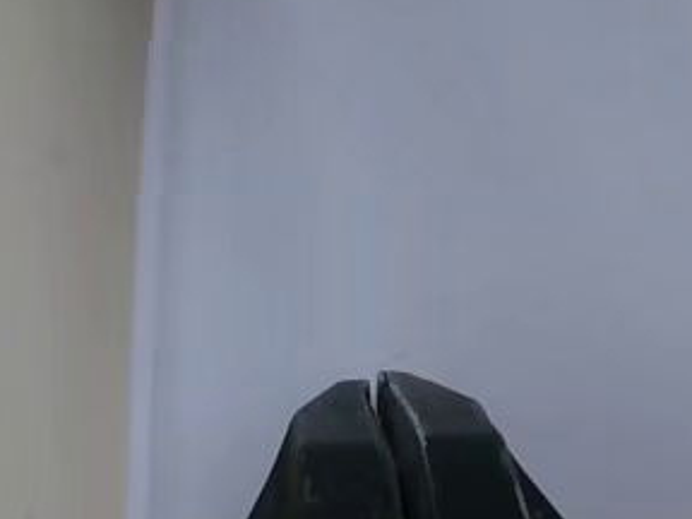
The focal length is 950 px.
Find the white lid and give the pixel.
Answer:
(464, 94)

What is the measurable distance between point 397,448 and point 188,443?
3.4 cm

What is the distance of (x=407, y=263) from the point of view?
0.114 meters

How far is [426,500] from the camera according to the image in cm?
6.9

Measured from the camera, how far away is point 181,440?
0.103 meters

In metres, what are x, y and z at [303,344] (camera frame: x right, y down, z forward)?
(-0.005, 0.010, 0.107)

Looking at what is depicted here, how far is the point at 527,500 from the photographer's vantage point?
2.83 inches

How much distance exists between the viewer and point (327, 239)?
11.4 centimetres

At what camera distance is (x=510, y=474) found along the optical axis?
0.236ft

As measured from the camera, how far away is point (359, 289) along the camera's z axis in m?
0.112

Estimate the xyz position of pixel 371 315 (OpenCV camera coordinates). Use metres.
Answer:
(0.003, 0.007, 0.111)

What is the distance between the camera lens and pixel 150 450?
4.20 inches
